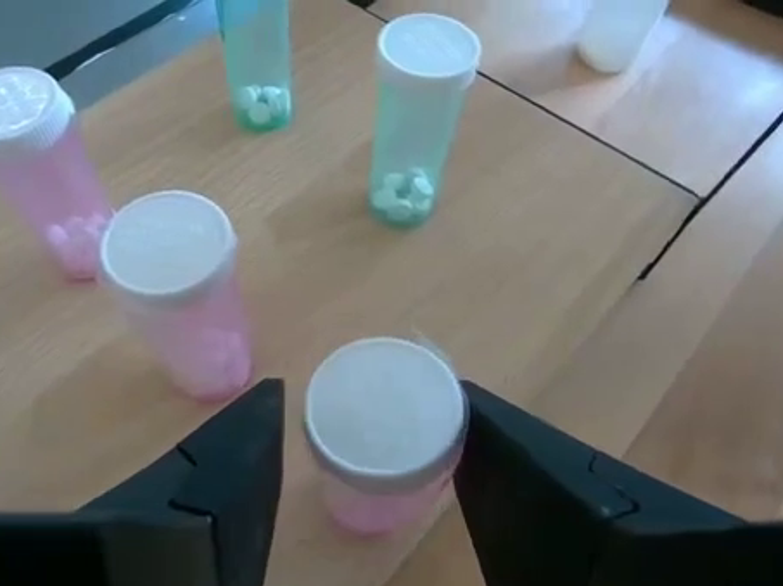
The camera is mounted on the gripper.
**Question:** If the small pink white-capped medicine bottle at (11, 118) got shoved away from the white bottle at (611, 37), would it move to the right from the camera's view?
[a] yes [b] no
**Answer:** b

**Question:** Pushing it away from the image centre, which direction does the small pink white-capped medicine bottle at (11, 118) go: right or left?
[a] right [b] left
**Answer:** b

